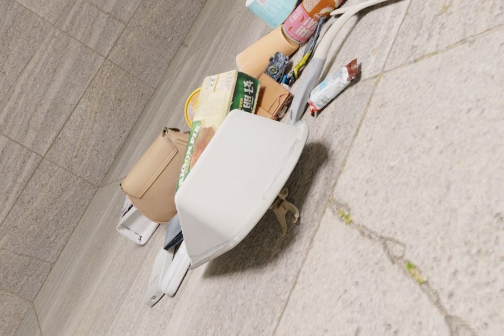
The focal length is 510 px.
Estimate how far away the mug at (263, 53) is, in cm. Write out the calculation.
Endpoints: (240, 71), (289, 37)
Physical size ≈ 12.4 cm
Size in pixels = √((289 − 240)² + (71 − 37)²) = 60 px
Depth = focal length × physical size ÷ size in pixels = 510 × 12.4 ÷ 60 = 105.4 cm
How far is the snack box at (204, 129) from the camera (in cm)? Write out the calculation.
Endpoints: (205, 78), (179, 188)
Physical size ≈ 20.5 cm
Size in pixels = √((205 − 179)² + (188 − 78)²) = 113 px
Depth = focal length × physical size ÷ size in pixels = 510 × 20.5 ÷ 113 = 92.5 cm
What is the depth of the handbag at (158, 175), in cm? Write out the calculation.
Endpoints: (187, 133), (132, 204)
Physical size ≈ 19.1 cm
Size in pixels = √((187 − 132)² + (204 − 133)²) = 90 px
Depth = focal length × physical size ÷ size in pixels = 510 × 19.1 ÷ 90 = 108.2 cm
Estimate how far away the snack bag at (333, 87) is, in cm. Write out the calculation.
Endpoints: (308, 108), (358, 64)
Physical size ≈ 9.8 cm
Size in pixels = √((358 − 308)² + (108 − 64)²) = 67 px
Depth = focal length × physical size ÷ size in pixels = 510 × 9.8 ÷ 67 = 74.6 cm
